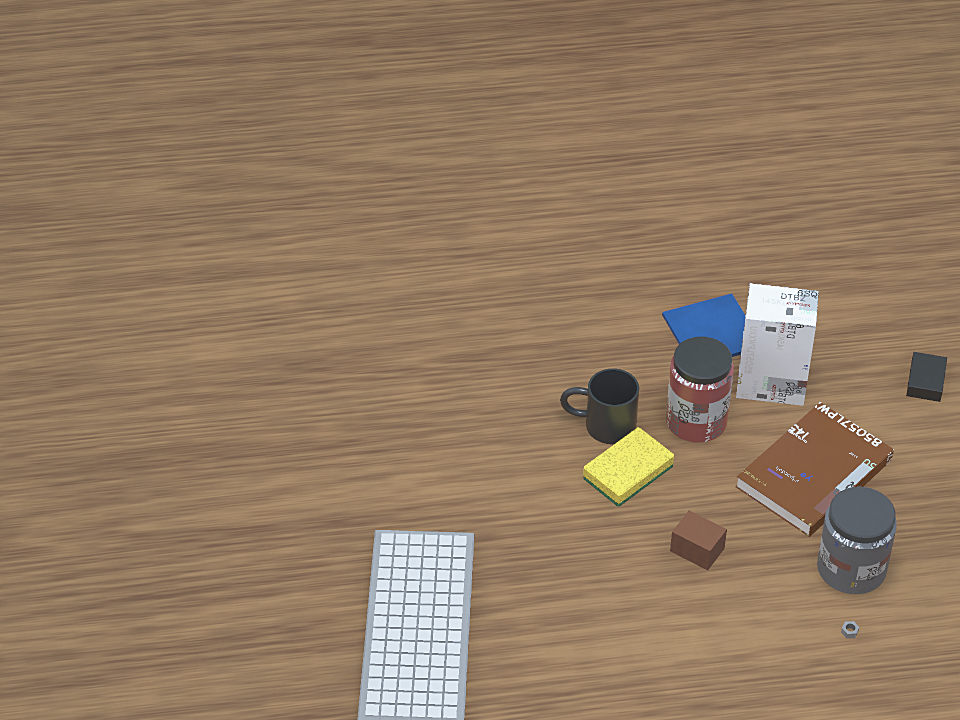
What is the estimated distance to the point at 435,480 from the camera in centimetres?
303.9

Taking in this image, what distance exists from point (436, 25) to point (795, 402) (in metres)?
0.969

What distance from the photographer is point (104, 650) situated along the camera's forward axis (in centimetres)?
285.1

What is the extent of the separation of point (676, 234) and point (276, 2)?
83.3cm

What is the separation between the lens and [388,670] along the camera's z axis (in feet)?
9.217

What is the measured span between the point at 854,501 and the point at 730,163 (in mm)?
777

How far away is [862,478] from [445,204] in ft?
2.582

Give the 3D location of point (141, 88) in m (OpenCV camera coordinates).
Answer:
(-0.535, -0.429, 3.586)

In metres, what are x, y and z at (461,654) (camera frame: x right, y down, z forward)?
(-0.023, 0.367, 2.829)

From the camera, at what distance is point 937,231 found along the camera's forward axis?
11.035 feet

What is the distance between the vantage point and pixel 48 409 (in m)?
3.126

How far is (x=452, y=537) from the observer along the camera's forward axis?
2955mm

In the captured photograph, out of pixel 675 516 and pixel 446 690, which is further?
pixel 675 516

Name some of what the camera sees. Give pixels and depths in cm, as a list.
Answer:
- sponge (628, 466): 302.2 cm
- mug (607, 404): 302.8 cm

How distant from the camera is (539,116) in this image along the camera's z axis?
3539mm

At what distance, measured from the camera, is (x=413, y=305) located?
326.1 cm

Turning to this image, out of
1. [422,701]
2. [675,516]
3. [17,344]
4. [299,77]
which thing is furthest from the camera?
[299,77]

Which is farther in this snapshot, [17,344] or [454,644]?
[17,344]
